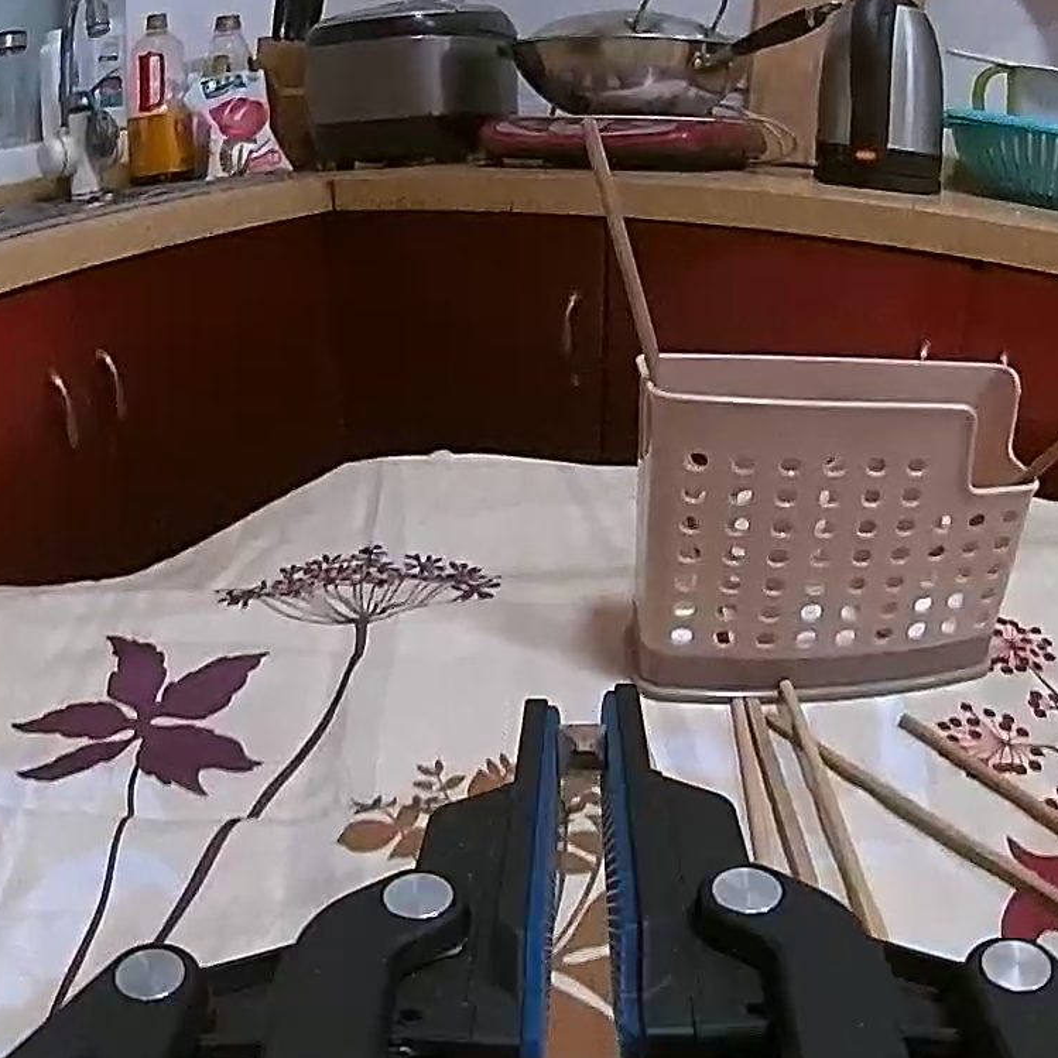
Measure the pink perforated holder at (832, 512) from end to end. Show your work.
Physical size ≈ 15.6 cm
Edge pixels: (830, 693), (839, 359)
Size in the image = √((839 - 830)² + (693 - 359)²) = 334 px
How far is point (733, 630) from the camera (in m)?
0.38
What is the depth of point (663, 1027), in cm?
6.6
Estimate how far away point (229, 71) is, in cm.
111.1
